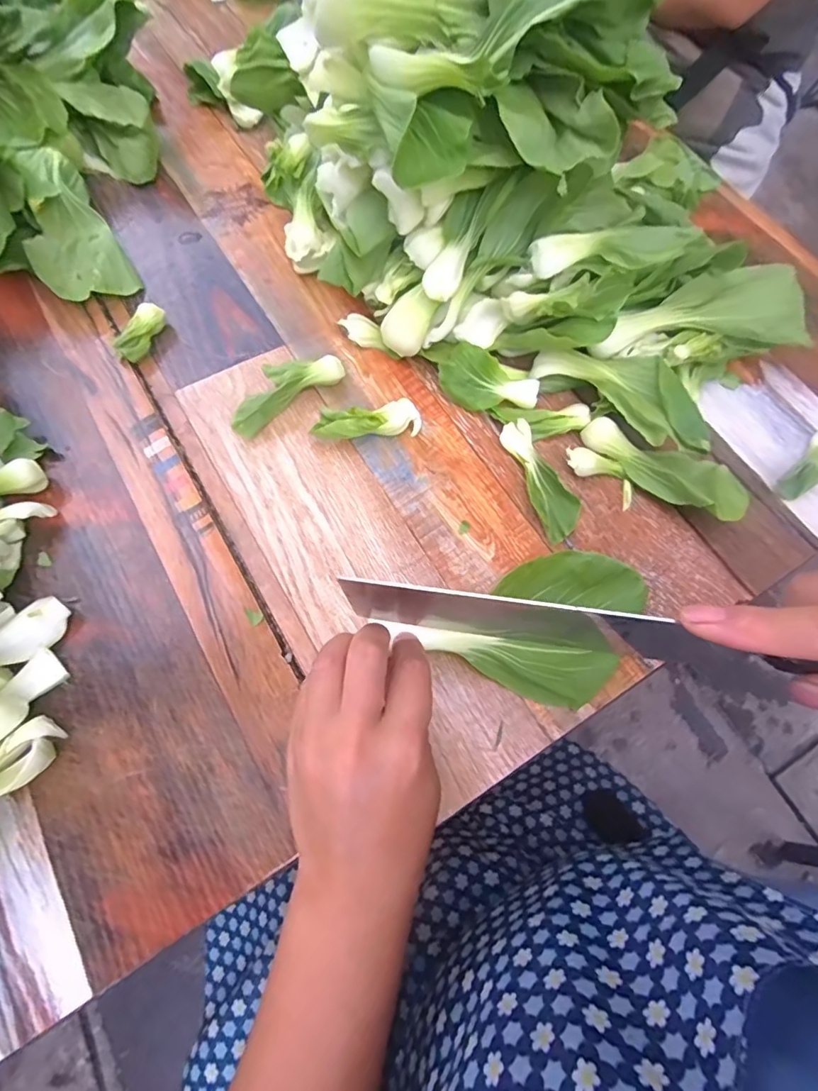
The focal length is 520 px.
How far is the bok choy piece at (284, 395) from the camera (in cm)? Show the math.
Endpoints: (231, 424), (337, 357)
Real size ≈ 9.4 cm
Apparent size = sqrt((337 - 231)^2 + (424 - 357)^2) = 125 px
Distance from the camera = focal length * real size / apparent size = 520 * 9.4 / 125 = 39.1 cm
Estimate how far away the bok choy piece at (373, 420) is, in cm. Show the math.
Endpoints: (311, 428), (422, 422)
Real size ≈ 8.2 cm
Apparent size = sqrt((422 - 311)^2 + (428 - 422)^2) = 111 px
Distance from the camera = focal length * real size / apparent size = 520 * 8.2 / 111 = 38.4 cm
